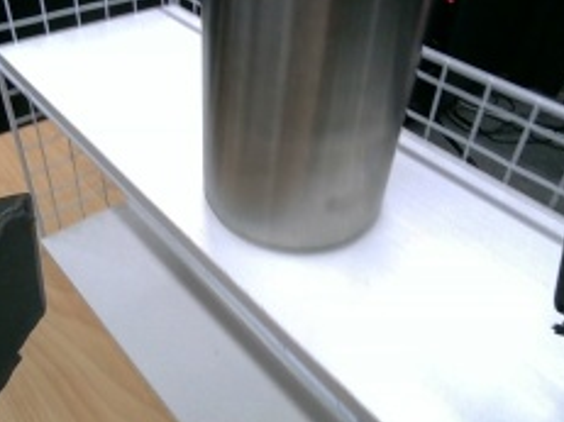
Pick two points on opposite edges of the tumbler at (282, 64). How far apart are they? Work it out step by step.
True span: about 7.8 cm
Endpoints: (203, 64), (416, 64)
Span in the image = 416 - 203 = 213 px
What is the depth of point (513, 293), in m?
0.21
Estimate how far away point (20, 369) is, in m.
0.40
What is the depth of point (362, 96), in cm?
18.6
